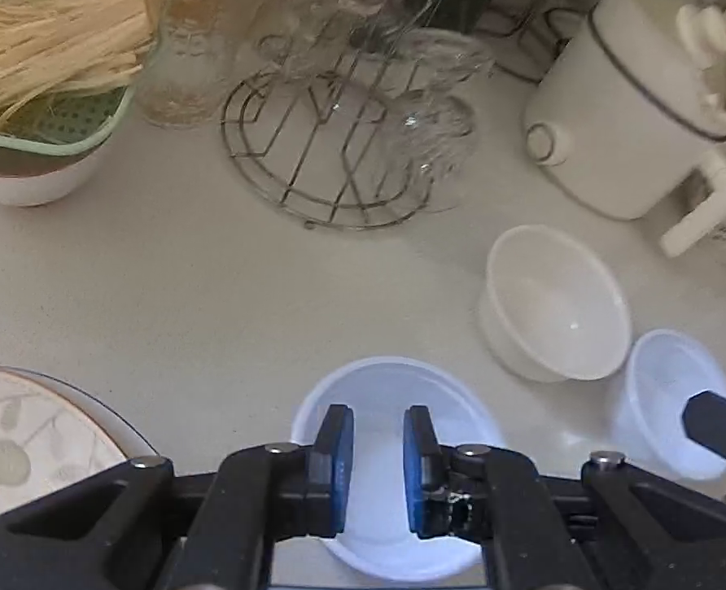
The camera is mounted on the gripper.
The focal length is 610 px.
For the point at (260, 136) versus the point at (224, 500), the deeper object is the point at (260, 136).
The scene depth at the point at (526, 569) is 6.6 centimetres.
The point at (589, 270) sits 42.2 centimetres from the camera.
The point at (573, 355) sits 41.7 centimetres from the camera.
In this photo, of the point at (17, 149) and the point at (560, 336), the more distant one is the point at (560, 336).
